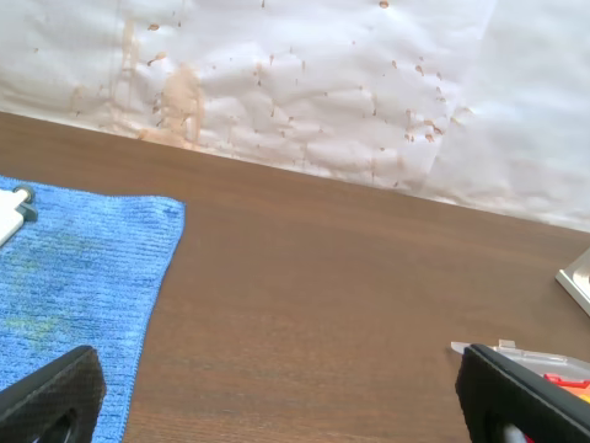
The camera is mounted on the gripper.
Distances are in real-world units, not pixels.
Query: how far is it the point at x=435, y=329 to the point at x=141, y=425
Result: It's about 27.1 cm.
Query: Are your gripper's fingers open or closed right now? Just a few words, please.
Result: Open, with fingers wide apart
Query: Estimate the real-world distance between the paper-covered wall near x=377, y=86 and the point at x=475, y=359.
Result: Close to 53.9 cm.
Query: Say the depth of the point at x=87, y=374.
Result: Roughly 9.1 cm.
Query: distance camera the point at x=475, y=359
Result: Somewhere near 8.8 cm.
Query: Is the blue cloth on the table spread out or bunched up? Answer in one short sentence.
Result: The blue cloth is spread out flat on the table.
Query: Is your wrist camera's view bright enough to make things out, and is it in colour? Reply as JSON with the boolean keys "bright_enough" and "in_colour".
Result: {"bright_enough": true, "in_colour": true}
